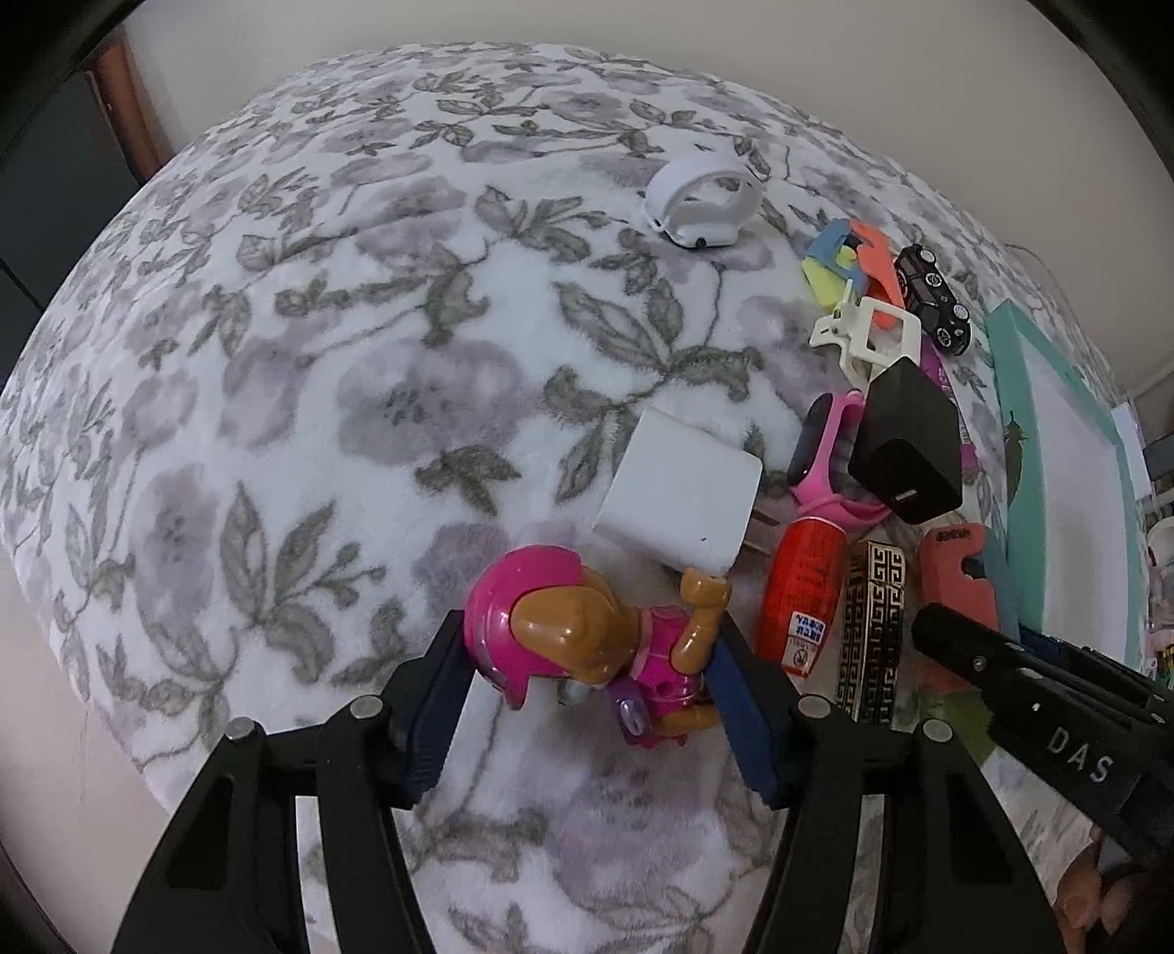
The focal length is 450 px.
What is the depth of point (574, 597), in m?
0.094
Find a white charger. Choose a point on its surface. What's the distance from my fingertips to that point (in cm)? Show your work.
Where the fingertips would meet: at (584, 622), depth ~ 13.1 cm
White charger: at (676, 492), depth ~ 12.9 cm
Ahead = object depth - fingertip depth = 12.9 - 13.1 = -0.2 cm
Right of the fingertips ~ 2.7 cm
Down from the fingertips ~ -3.8 cm
Total distance = sqrt(ahead**2 + right**2 + down**2) = sqrt((-0.2)**2 + 2.7**2 + (-3.8)**2) = 4.7 cm
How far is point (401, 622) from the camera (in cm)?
13.5
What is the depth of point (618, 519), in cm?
12.6
